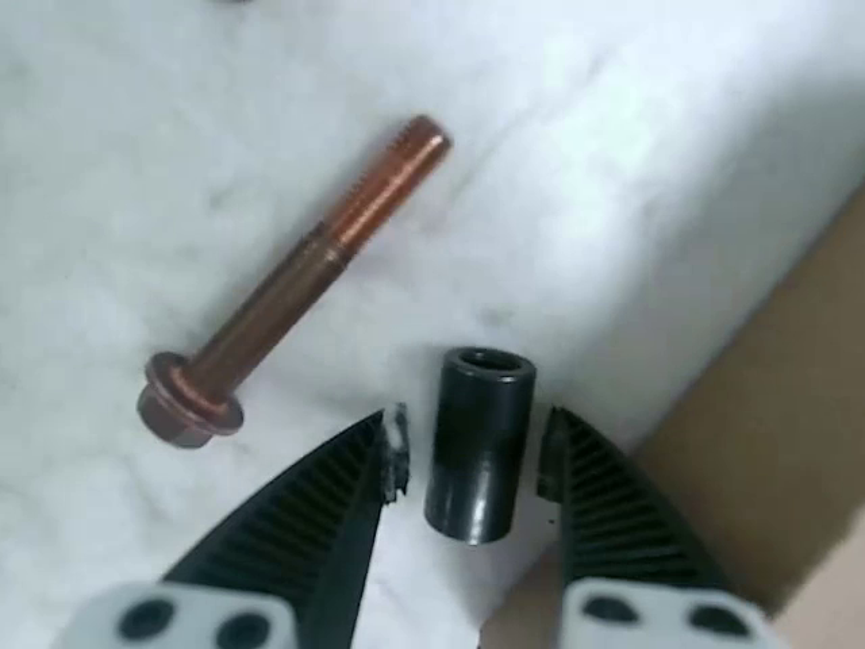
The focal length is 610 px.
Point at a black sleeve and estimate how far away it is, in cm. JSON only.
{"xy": [480, 448], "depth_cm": 11.6}
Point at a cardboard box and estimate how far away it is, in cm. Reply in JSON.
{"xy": [757, 448], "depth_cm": 10.0}
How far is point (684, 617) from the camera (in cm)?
7.3
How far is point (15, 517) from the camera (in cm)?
12.6
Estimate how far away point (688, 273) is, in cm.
12.2
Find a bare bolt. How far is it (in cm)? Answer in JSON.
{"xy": [291, 284], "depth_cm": 10.8}
